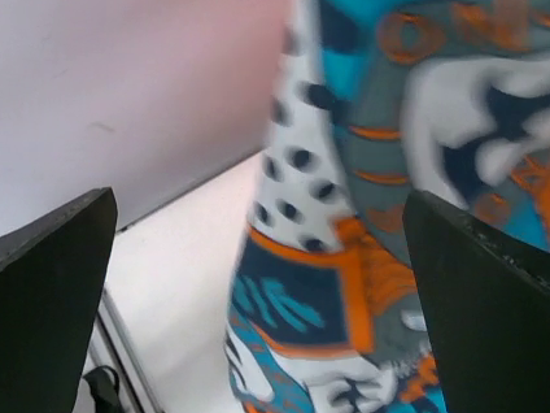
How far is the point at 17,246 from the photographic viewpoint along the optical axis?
99 mm

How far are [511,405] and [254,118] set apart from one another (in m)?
0.67

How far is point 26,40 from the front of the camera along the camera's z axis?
0.49 m

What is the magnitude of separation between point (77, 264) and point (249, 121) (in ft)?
2.06

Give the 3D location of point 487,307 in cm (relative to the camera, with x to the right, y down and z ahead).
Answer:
(4.2, 1.9, 10.2)

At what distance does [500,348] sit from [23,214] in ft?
2.12

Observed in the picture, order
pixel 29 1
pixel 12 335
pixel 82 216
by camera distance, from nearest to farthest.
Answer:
1. pixel 12 335
2. pixel 82 216
3. pixel 29 1

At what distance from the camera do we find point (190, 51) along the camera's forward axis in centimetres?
60.6

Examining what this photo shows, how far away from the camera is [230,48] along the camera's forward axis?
0.64 metres

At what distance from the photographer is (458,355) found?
11.7 centimetres

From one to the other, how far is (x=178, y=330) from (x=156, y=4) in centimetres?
37.3

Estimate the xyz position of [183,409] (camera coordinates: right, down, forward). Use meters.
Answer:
(-0.096, 0.209, 0.530)

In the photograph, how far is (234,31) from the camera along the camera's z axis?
2.041 feet

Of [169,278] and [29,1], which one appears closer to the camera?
[29,1]

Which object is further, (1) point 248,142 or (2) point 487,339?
(1) point 248,142

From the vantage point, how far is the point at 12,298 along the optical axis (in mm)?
93

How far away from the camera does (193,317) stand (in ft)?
1.95
